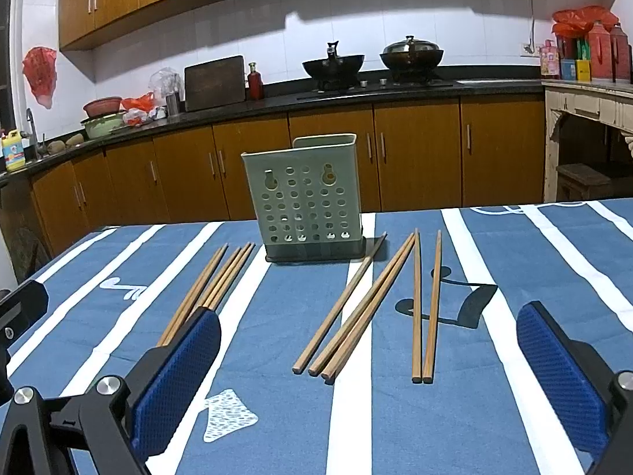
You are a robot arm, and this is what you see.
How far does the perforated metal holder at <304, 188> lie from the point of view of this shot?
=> 408 mm
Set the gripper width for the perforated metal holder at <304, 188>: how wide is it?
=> 129 mm
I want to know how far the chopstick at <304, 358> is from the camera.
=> 272 mm
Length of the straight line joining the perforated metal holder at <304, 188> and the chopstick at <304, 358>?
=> 200 mm
